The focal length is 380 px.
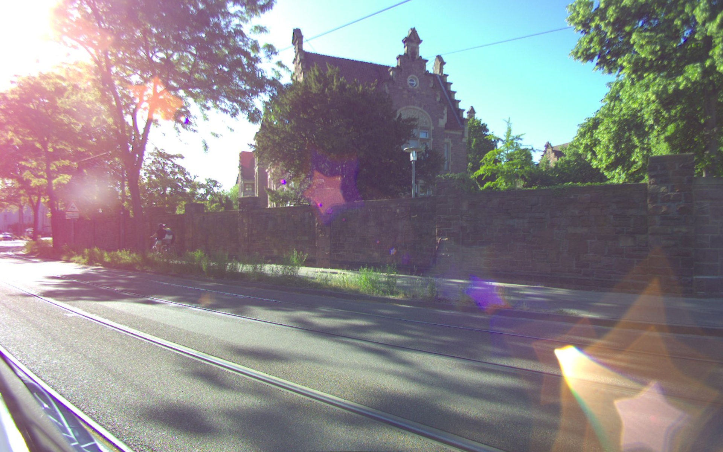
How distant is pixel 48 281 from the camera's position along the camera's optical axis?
12.0 metres

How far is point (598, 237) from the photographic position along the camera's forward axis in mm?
8326

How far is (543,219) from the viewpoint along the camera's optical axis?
354 inches

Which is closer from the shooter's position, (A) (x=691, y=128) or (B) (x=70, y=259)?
(A) (x=691, y=128)

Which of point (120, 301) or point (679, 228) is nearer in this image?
point (679, 228)

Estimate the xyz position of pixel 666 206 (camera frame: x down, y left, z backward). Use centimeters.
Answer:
(-34, -623, -752)

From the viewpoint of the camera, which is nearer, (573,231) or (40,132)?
(573,231)

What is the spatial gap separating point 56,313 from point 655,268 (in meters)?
11.8

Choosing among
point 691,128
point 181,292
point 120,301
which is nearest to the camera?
point 120,301

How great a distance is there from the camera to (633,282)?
785cm

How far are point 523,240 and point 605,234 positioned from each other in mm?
1693

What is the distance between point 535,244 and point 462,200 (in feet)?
7.05

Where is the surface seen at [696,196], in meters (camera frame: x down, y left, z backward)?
(-0.53, -6.56, -7.24)

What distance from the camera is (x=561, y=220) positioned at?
28.8 feet

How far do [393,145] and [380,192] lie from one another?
3471mm

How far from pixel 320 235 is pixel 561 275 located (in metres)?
7.72

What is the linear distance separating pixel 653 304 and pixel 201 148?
1926cm

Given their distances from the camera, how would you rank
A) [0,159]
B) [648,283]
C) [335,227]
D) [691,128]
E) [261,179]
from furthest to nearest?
[261,179]
[0,159]
[691,128]
[335,227]
[648,283]

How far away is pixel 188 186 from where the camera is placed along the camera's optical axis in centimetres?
4488

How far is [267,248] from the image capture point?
1546 cm

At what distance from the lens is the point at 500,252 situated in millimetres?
9655

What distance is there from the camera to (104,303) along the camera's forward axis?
27.2 ft

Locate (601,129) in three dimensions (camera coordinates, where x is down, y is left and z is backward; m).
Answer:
(-3.60, -9.60, -14.69)
